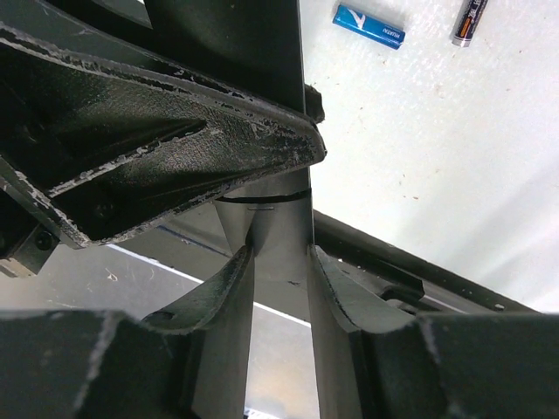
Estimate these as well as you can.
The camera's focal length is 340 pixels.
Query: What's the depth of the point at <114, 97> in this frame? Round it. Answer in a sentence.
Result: From where the picture was taken, the point at <114, 97> is about 9 cm away.
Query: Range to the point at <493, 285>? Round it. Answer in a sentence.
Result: Seen from the camera, the point at <493, 285> lies at a depth of 33 cm.
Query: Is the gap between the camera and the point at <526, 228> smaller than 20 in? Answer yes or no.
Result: Yes.
